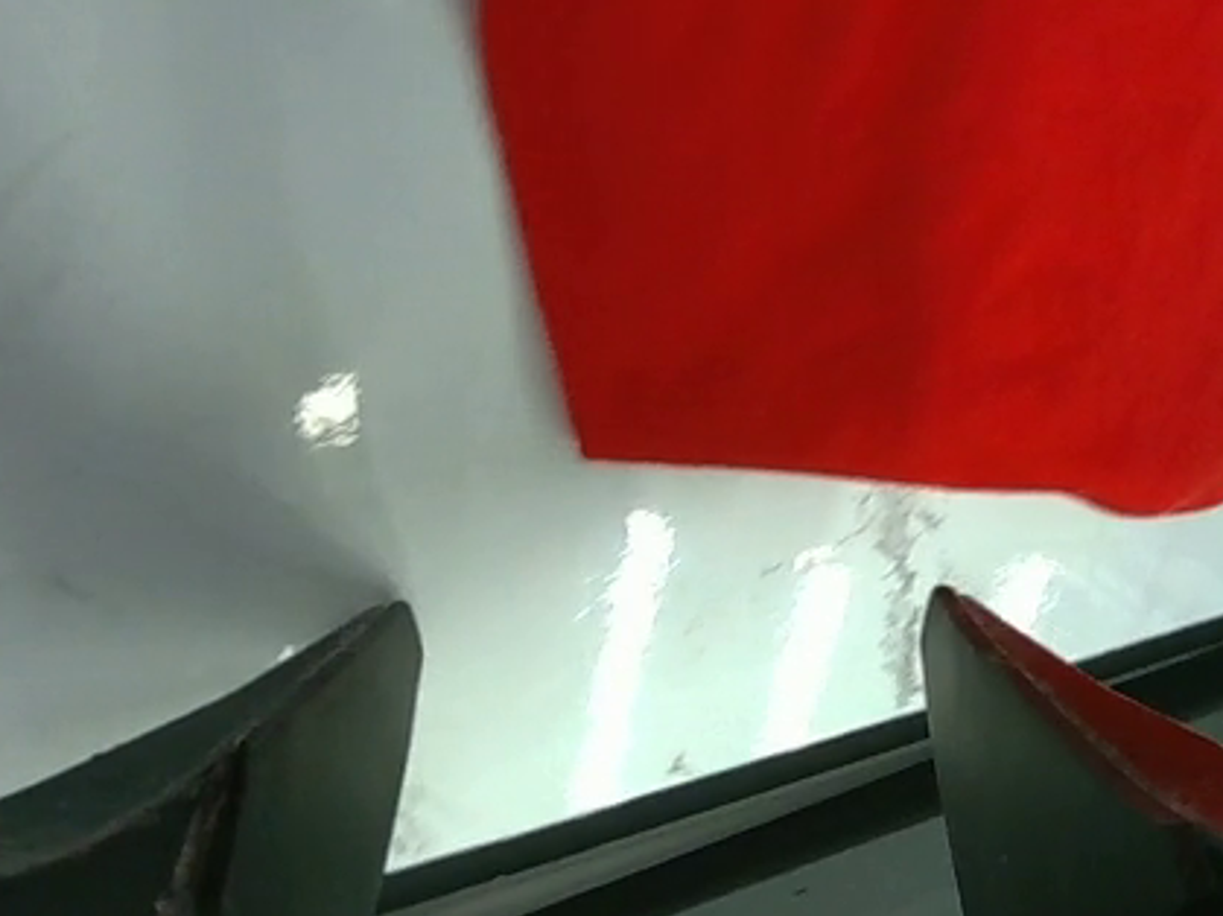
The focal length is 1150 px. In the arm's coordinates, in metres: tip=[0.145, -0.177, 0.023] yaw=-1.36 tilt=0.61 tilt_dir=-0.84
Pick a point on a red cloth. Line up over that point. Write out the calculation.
Red cloth: pixel (958, 123)
Where the gripper would land: (596, 558)
Gap right in the picture ~ 0.053 m
Gap up in the picture ~ 0.054 m
Picture right, in the arm's axes = (cos(yaw), sin(yaw)) = (cos(-1.36), sin(-1.36)) = (0.209, -0.978)
Picture up, in the arm's axes = (-sin(yaw), cos(yaw)) = (0.978, 0.209)
Move = gap right * picture right + gap up * picture up = 0.053 * (0.209, -0.978) + 0.054 * (0.978, 0.209) = (0.064, -0.041) m
Goal = tip + move = (0.145, -0.177) + (0.064, -0.041) = (0.209, -0.218) m
Distance to move = sqrt(0.064**2 + (-0.041)**2) = 0.076 m
Lined up already (within 0.02 m)? 0.076 >= 0.02, so no
